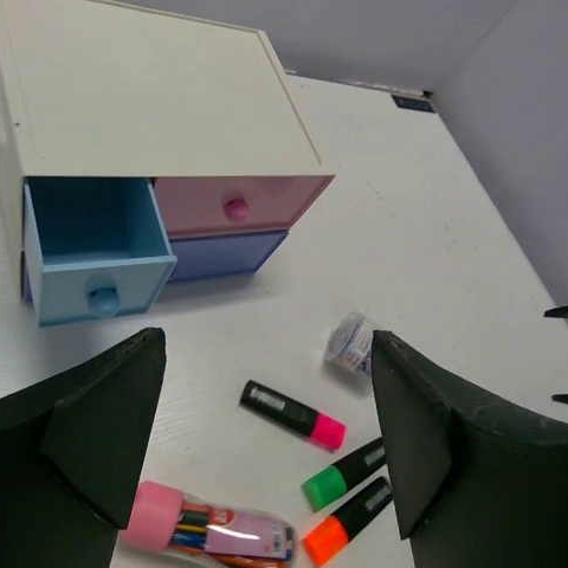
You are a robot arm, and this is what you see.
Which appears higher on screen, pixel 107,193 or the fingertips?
pixel 107,193
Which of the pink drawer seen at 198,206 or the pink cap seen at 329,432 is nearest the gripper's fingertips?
pink drawer
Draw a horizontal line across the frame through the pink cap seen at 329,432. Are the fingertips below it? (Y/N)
N
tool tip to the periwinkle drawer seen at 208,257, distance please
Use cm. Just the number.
28.6
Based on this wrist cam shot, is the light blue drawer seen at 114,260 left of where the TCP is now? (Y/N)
Y
